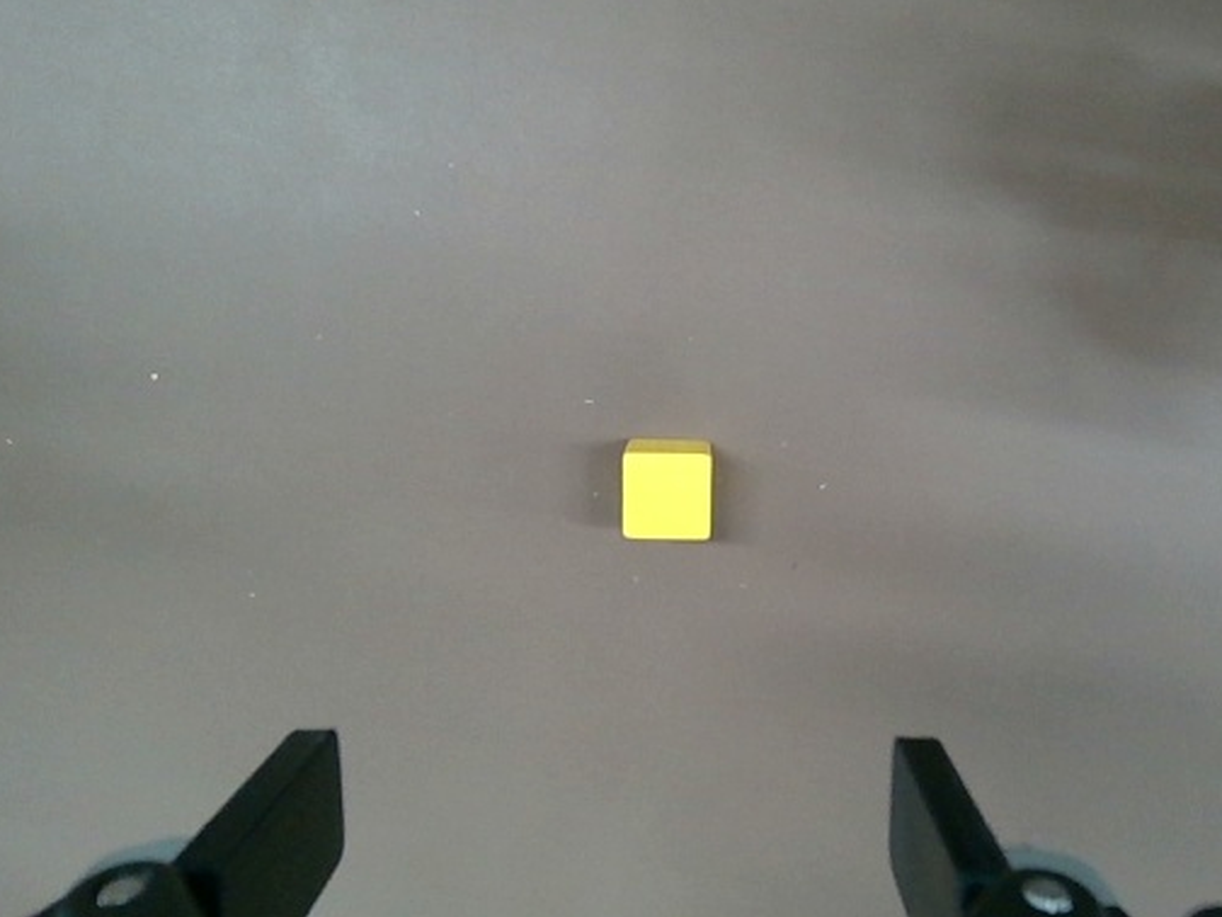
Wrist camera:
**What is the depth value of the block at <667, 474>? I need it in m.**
~0.524 meters

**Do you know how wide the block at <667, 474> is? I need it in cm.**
~4.9 centimeters

